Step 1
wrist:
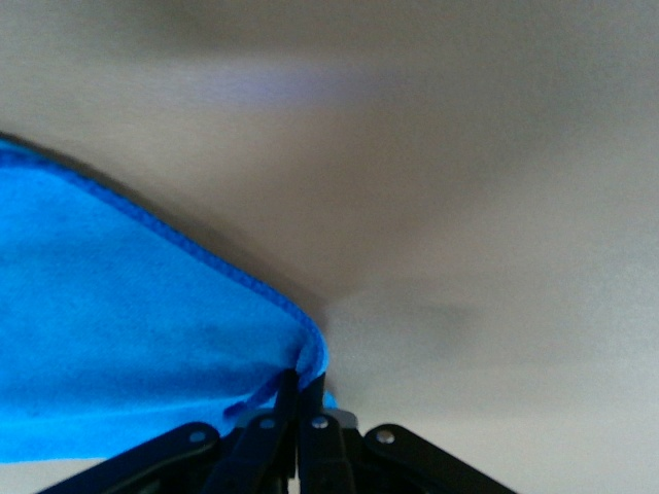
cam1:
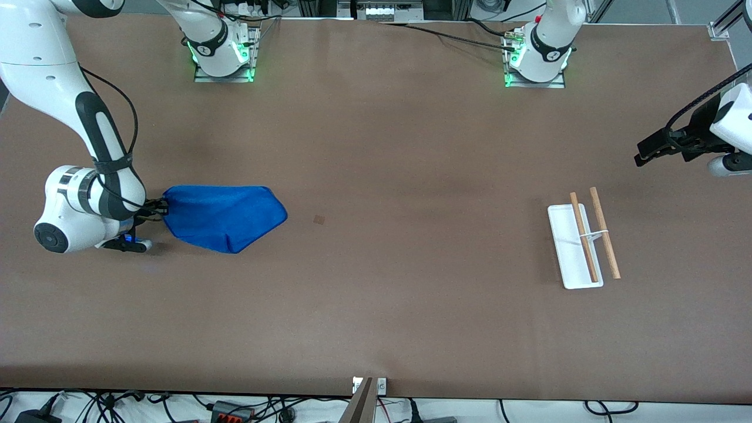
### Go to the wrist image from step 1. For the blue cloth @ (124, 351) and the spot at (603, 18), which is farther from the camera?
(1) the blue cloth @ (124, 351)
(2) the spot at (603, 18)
1

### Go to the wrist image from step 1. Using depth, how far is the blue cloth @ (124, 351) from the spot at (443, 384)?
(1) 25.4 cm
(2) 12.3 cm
2

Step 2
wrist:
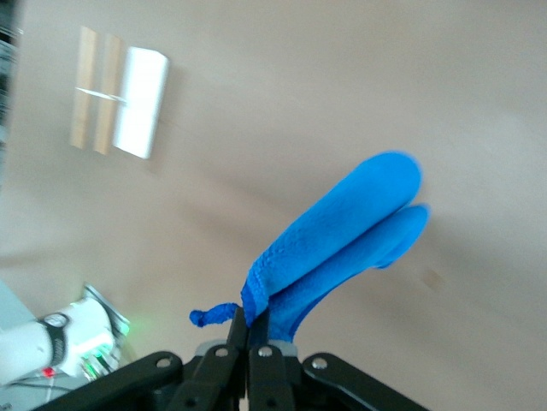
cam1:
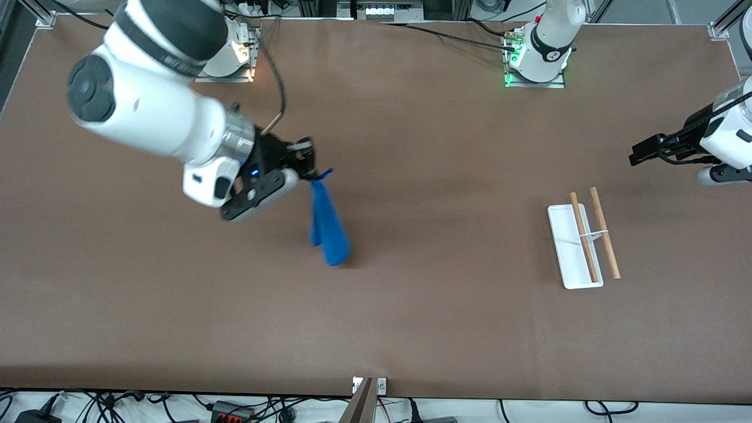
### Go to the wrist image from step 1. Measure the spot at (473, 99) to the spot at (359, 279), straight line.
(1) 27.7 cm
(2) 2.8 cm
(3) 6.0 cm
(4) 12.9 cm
3

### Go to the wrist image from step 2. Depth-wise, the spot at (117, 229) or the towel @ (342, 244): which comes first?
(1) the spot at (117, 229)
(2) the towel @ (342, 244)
2

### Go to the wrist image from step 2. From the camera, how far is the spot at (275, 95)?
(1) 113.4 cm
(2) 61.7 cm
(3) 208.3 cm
2

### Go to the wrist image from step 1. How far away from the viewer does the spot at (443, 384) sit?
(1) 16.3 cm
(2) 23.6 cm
1

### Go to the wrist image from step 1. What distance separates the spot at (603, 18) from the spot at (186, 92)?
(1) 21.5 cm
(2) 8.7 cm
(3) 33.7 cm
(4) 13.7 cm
2

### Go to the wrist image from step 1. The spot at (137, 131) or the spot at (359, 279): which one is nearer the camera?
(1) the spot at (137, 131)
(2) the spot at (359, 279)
1

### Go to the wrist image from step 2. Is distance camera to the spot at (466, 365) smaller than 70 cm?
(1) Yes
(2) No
1

